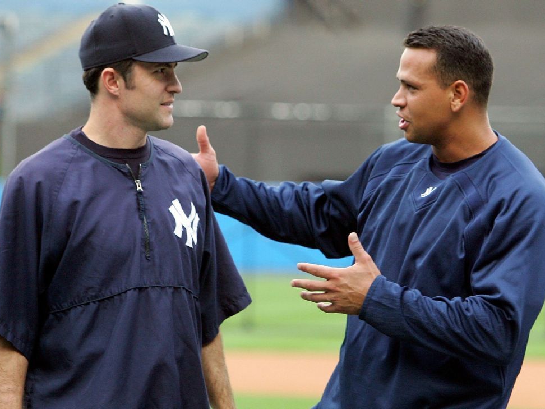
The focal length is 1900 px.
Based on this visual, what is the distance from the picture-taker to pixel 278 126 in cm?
4363

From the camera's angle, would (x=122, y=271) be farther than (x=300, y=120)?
No

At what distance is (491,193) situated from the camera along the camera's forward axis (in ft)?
23.3

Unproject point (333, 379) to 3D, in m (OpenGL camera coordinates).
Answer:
(0.26, -0.74, -7.98)

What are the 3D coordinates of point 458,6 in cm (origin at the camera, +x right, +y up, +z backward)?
(637, 679, -6509)

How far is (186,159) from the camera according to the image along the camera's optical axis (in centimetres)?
755

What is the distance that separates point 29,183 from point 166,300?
68 cm

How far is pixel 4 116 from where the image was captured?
61.5ft

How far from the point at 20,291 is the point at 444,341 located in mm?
1520

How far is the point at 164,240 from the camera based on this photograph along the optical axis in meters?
6.80

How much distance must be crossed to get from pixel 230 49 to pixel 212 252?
56533mm

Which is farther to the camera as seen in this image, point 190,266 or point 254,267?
point 254,267

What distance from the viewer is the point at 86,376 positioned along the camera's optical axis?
21.4 ft

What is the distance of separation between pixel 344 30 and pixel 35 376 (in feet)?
194

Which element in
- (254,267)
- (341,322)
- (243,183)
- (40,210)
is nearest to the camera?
(40,210)

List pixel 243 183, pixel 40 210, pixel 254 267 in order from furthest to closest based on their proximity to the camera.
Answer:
pixel 254 267, pixel 243 183, pixel 40 210

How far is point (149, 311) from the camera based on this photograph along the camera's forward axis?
262 inches

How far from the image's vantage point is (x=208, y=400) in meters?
7.27

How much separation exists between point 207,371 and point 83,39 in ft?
4.76

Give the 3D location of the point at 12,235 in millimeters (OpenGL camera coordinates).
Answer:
(-879, -106, -6399)

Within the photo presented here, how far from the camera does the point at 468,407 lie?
7073 millimetres

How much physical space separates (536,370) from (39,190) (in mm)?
16779
